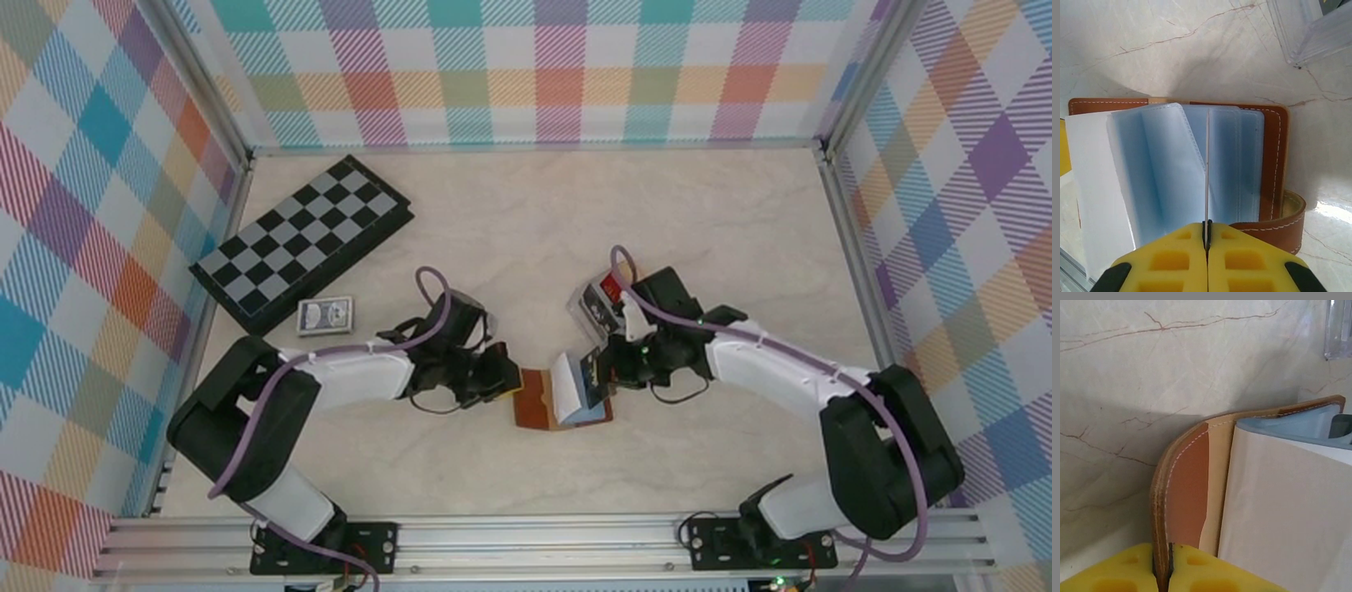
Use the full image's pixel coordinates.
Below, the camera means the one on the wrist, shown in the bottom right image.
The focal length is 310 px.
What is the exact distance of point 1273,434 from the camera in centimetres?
12.3

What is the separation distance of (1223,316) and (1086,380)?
0.179ft

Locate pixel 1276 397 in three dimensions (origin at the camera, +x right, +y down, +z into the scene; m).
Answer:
(0.033, -0.023, 0.154)

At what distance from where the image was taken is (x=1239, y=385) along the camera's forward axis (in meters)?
0.13

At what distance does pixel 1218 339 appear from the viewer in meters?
0.11

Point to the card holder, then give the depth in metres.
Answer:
(1186, 484), 0.120 metres

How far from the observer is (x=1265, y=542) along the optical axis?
5.23 inches

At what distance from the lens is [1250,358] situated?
0.13m

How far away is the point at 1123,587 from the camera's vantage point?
67mm

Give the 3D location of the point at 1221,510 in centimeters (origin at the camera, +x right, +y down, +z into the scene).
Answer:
(0.7, 2.9, 14.3)

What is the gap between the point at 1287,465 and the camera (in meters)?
0.12

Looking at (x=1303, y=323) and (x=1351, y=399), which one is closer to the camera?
(x=1303, y=323)

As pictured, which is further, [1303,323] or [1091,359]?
[1303,323]

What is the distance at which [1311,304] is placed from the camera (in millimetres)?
149

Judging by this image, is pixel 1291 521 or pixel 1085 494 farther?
pixel 1291 521

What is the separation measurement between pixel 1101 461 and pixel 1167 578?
0.04 m

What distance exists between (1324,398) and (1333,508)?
0.08 meters

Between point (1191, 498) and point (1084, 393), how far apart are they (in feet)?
0.21
